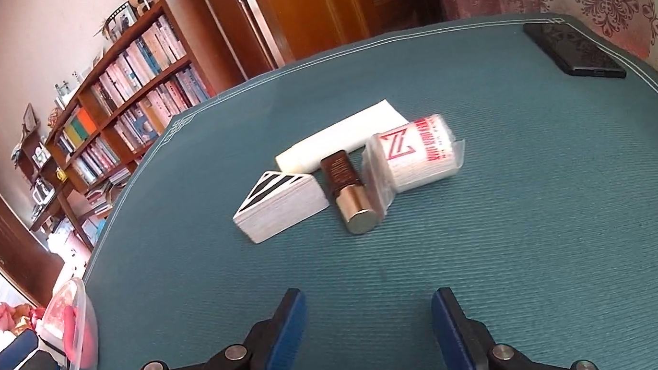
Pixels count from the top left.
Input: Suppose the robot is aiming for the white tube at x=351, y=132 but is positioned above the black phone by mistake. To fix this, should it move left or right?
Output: left
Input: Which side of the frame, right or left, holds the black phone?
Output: right
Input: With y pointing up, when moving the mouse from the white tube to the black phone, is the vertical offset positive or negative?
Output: positive
